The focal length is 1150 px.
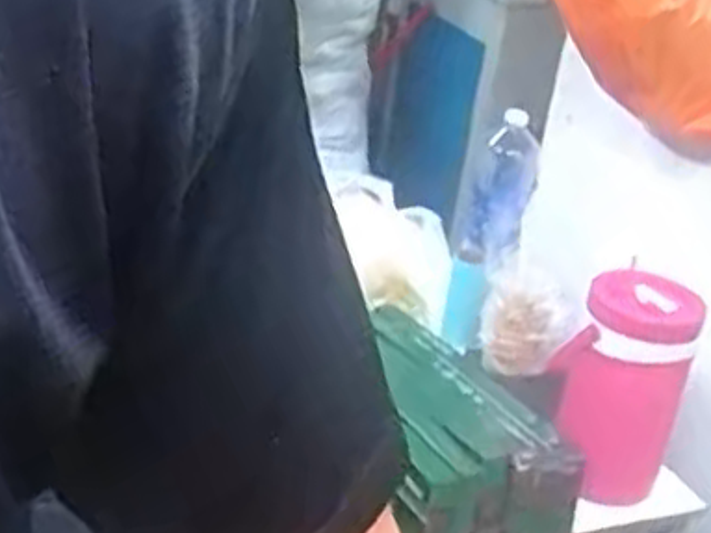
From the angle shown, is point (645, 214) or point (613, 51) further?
point (645, 214)

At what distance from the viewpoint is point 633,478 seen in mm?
1350

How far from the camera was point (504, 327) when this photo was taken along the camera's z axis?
1546 mm

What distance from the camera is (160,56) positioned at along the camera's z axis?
0.235 m

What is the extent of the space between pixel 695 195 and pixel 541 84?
1.254 m

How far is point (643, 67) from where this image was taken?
4.618ft

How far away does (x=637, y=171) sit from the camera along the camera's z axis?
1.713m

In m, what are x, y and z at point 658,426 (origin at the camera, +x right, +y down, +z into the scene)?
(0.360, 0.190, 1.342)

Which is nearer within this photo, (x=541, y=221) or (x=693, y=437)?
(x=693, y=437)

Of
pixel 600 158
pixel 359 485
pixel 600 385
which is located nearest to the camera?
pixel 359 485

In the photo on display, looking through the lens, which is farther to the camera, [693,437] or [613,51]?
[693,437]

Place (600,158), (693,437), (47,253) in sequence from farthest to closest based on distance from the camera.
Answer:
(600,158)
(693,437)
(47,253)

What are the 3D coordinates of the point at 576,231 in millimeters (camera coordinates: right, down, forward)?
(348, -56, 1794)

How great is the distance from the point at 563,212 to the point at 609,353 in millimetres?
529

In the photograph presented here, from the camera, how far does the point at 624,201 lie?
1720 millimetres

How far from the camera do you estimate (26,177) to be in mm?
218

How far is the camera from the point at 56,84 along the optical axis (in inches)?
8.64

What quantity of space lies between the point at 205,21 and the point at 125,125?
0.032 meters

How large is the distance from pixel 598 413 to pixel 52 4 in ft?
4.013

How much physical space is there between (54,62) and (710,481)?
151.9 cm

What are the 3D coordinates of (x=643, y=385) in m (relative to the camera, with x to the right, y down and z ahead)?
(0.342, 0.141, 1.343)

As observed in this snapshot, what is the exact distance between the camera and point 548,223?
6.085 feet

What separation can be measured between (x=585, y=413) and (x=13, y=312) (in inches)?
48.01
